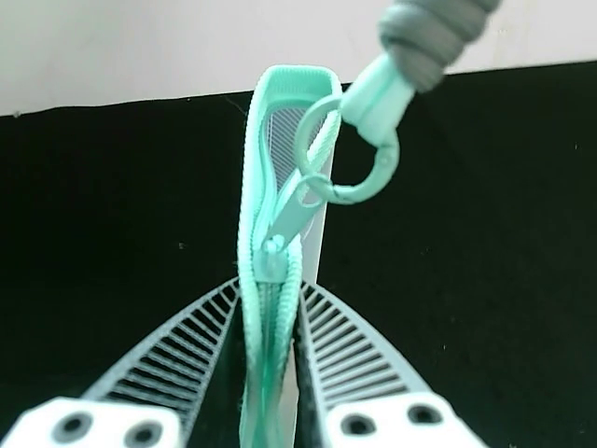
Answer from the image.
How far away from the viewer does the surface at [270, 292] sit in millimetres? Tell me briefly. Answer: Maybe 128 millimeters.
What depth would a depth sensor at the camera report for the slider near [273, 249] in millimetres? Tell me briefly. Answer: Approximately 130 millimeters.
Which is nearest the camera out of the surface at [482, 315] and the surface at [138, 261]? Tell me briefly. Answer: Should be the surface at [482, 315].
Can you tell how far the surface at [503, 430] is from the camera in millimetres? Tell me briefly. Answer: 288 millimeters, roughly.
Is the surface at [540, 380] farther from the camera than the surface at [268, 395], or is it the other way around? Tell me briefly. Answer: I'd go with the surface at [540, 380].
